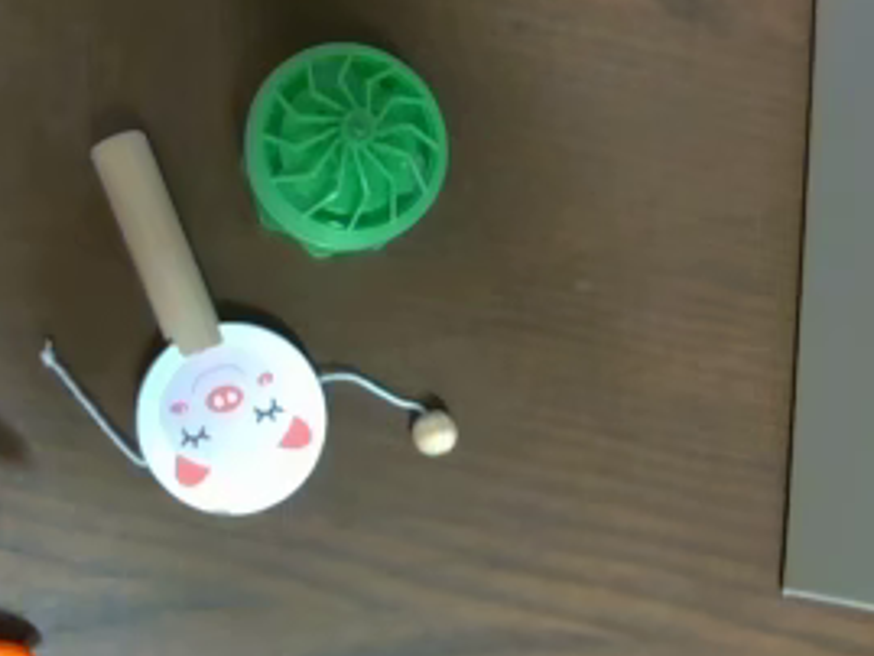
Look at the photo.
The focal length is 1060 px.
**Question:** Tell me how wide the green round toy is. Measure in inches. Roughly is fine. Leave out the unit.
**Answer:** 2

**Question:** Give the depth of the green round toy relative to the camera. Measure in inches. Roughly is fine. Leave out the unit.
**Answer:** 10

